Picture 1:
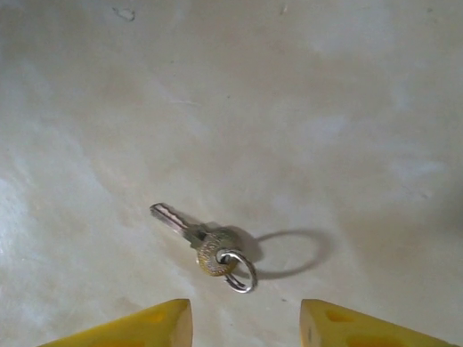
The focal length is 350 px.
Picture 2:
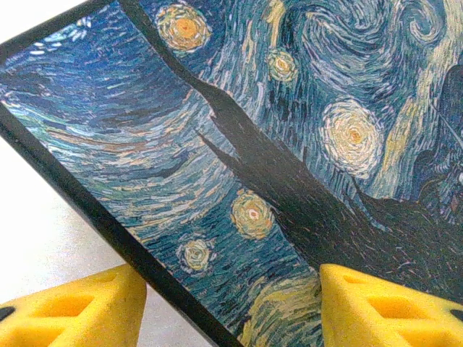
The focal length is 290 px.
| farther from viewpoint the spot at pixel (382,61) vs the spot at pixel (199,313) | The spot at pixel (382,61) |
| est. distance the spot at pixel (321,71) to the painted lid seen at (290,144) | 3.2 centimetres |
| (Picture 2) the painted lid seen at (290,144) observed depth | 9.5 centimetres |
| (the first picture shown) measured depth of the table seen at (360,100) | 10.1 centimetres |
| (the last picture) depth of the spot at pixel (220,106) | 8.8 centimetres |
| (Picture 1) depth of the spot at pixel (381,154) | 10.2 centimetres |
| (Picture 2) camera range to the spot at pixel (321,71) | 10.4 centimetres |
